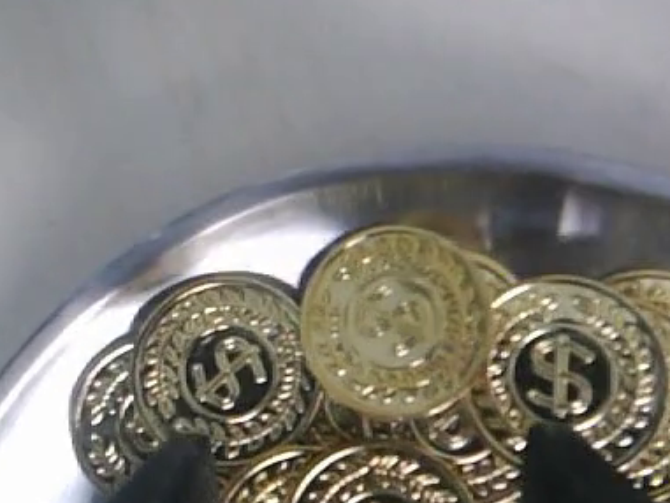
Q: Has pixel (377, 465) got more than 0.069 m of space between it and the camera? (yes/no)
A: yes
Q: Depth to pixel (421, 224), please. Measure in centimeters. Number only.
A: 15.6
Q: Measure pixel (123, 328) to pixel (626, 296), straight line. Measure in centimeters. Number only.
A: 9.0
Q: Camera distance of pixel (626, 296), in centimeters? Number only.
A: 14.8
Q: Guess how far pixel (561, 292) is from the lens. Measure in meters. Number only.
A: 0.148
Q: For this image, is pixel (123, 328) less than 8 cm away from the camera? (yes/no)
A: no
